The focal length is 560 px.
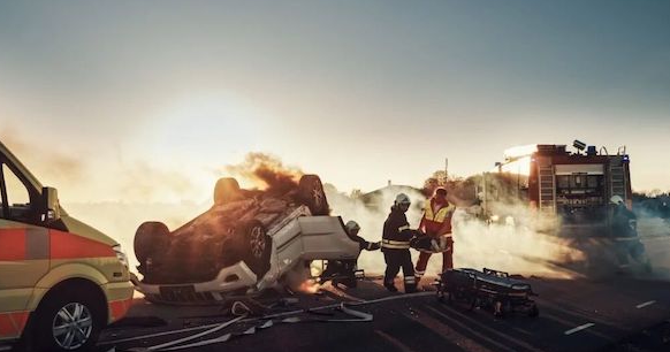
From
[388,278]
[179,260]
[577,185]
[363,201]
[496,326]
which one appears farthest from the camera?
[363,201]

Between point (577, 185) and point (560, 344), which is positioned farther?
point (577, 185)

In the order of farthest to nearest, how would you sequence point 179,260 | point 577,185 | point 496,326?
point 577,185 > point 179,260 > point 496,326

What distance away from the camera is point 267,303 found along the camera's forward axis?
30.2ft

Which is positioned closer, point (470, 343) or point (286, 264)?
point (470, 343)

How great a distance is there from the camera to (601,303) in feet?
29.7

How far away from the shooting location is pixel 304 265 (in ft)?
34.1

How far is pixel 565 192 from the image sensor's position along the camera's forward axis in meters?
15.2

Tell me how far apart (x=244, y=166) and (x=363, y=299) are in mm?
3700

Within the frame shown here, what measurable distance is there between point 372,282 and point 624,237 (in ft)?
21.2

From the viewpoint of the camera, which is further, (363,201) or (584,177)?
(363,201)

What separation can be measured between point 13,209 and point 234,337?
2.67m

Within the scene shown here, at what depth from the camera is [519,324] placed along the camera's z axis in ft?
24.3

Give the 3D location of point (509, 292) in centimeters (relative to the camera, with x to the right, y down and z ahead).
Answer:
(242, 162, 781)

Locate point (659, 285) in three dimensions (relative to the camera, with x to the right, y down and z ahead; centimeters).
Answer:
(639, 217, 1112)

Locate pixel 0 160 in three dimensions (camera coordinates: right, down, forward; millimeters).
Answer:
(-3299, -153, 5538)

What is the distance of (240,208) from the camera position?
1009 cm

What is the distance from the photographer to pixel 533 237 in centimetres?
1520

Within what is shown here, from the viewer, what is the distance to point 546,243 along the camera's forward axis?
583 inches

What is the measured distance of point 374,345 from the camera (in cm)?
611

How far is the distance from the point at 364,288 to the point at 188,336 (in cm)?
528

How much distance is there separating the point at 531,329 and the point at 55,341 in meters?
5.46

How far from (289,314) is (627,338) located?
431 centimetres
